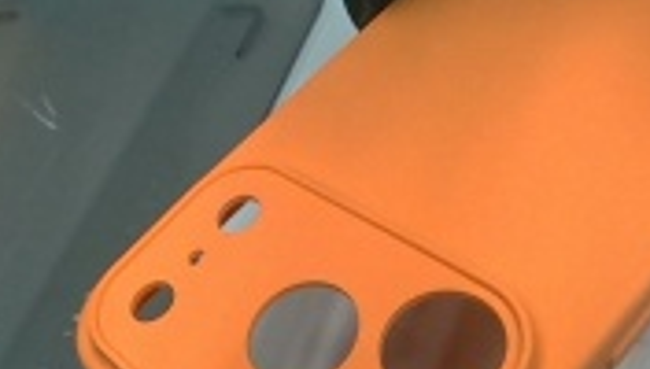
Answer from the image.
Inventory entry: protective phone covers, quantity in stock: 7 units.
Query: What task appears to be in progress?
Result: Possibly handling a phone case.
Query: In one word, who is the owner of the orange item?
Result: Unknown.
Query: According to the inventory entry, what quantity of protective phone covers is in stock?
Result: The quantity in stock is 7 units.
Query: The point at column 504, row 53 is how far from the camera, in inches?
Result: 5.7
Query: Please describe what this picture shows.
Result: The picture shows a close view of an orange phone case with several round cutouts in a raised panel, set against a grey background.
